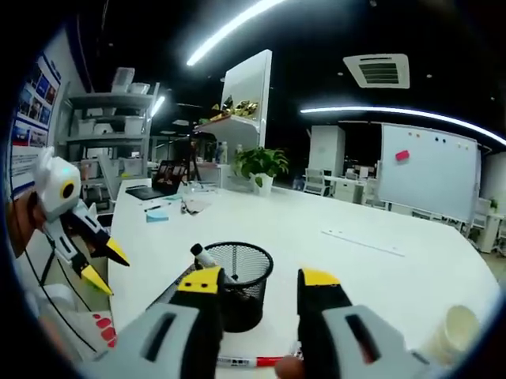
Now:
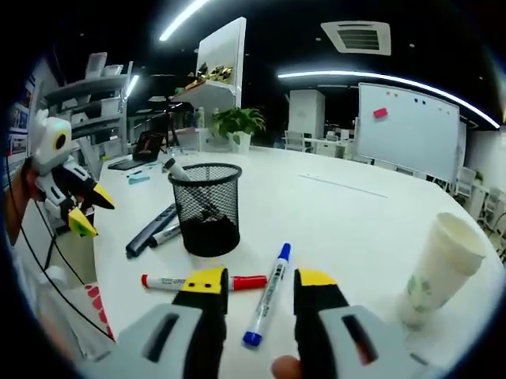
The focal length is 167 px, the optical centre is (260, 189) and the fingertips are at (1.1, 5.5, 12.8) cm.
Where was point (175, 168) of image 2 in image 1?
[202, 255]
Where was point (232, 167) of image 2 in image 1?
[260, 251]
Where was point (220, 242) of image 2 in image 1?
[240, 320]
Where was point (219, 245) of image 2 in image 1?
[239, 322]
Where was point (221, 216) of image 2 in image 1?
[247, 298]
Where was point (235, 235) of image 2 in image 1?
[257, 314]
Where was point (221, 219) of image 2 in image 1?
[246, 300]
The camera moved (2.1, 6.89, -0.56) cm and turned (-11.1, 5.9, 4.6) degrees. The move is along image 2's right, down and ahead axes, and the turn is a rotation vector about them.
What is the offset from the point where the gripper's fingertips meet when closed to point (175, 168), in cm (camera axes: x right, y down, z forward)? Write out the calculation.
In image 1: (202, 255)
Lens distortion: too large to triangulate
Depth ≈ 17.0 cm
Right of the camera ≈ -9.6 cm
Down from the camera ≈ -2.4 cm
Offset = (right, down, depth) - fingertips = (-9.6, -2.4, 17.0) - (1.1, 5.5, 12.8) = (-10.7, -7.9, 4.2) cm
Between the fingers? no
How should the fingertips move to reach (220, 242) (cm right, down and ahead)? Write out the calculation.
In image 1: (240, 320)
Lens distortion: too large to triangulate
Depth ≈ 18.5 cm
Right of the camera ≈ -4.7 cm
Down from the camera ≈ 6.2 cm
Offset = (right, down, depth) - fingertips = (-4.7, 6.2, 18.5) - (1.1, 5.5, 12.8) = (-5.8, 0.7, 5.7) cm
Between the fingers? no
